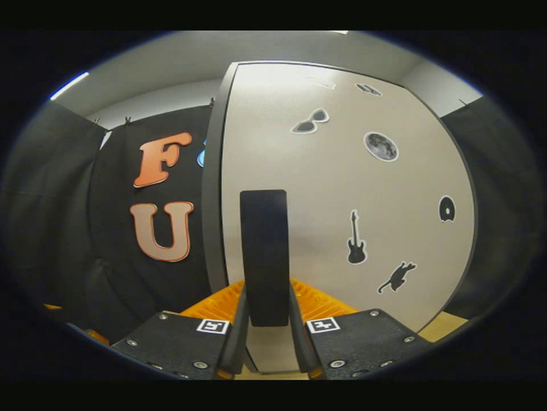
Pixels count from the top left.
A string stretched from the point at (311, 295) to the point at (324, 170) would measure five inches.
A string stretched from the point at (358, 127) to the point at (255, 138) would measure five inches.
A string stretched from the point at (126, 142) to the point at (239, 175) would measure twenty-one inches.
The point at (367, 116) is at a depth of seven inches.
